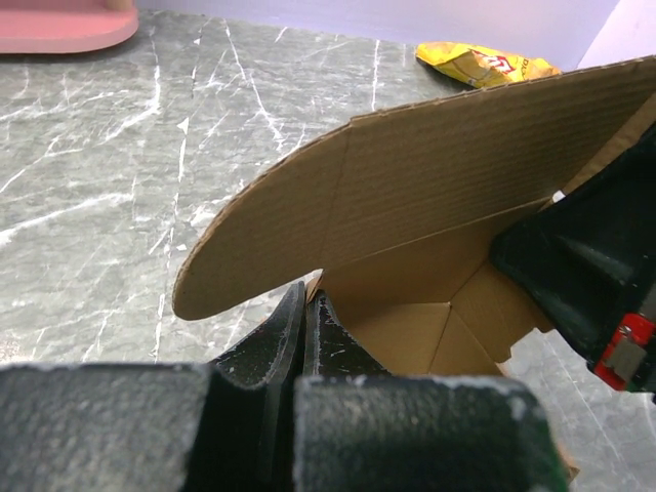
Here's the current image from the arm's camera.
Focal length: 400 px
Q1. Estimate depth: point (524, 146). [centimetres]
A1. ~12.0 centimetres

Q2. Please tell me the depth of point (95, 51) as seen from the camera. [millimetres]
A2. ~461 millimetres

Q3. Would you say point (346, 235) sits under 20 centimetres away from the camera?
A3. yes

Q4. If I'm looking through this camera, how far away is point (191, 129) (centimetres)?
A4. ~39.8 centimetres

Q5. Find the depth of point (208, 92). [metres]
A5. ~0.447 metres

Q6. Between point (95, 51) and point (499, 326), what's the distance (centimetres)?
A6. ~51.6 centimetres

